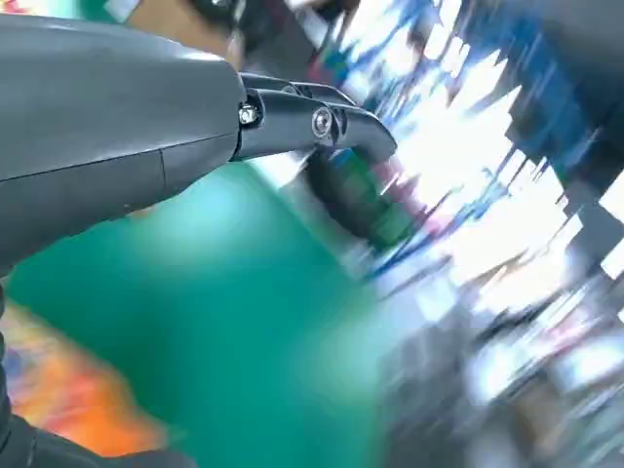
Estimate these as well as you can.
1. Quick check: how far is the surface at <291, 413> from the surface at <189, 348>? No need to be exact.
roughly 0.15 metres
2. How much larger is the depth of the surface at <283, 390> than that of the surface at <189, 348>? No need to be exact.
The surface at <283, 390> sits 0.09 metres further back.
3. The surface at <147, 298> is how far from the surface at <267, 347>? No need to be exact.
Close to 0.18 metres.
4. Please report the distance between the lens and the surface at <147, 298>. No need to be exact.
About 0.40 metres from the camera.
